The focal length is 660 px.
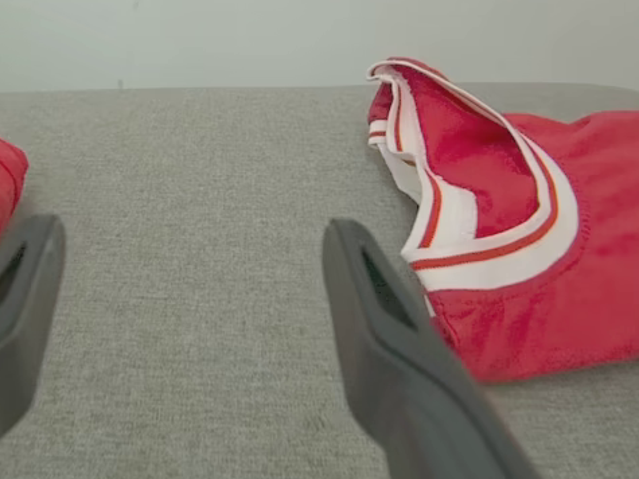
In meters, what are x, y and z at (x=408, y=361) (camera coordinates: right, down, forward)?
(0.010, 0.014, 0.084)

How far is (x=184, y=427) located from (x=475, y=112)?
20.5 cm

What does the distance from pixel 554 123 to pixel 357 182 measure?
0.342 ft

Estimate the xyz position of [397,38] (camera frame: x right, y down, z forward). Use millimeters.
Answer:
(79, -208, 692)

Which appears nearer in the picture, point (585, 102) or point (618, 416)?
point (618, 416)

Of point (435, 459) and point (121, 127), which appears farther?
point (121, 127)

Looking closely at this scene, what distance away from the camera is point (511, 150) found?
31.9 centimetres

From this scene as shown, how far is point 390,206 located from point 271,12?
0.41 meters

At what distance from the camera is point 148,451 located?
8.22 inches

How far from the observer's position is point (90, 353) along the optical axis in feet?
0.76

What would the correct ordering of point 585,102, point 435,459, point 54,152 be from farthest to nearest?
1. point 585,102
2. point 54,152
3. point 435,459

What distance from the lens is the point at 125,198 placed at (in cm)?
30.6

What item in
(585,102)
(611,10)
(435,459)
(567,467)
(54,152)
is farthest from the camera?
(611,10)

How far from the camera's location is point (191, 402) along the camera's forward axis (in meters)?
0.22

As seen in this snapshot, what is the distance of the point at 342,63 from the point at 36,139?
41.8cm

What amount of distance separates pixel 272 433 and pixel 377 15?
0.55 meters

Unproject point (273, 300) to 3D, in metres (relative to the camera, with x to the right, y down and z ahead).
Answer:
(-0.019, 0.023, 0.261)

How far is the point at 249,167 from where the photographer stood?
0.34m

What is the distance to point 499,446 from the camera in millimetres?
74

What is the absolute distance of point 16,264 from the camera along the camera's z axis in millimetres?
88

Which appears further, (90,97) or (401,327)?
(90,97)

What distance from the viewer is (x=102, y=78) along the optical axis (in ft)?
2.25

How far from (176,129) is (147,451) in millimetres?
210
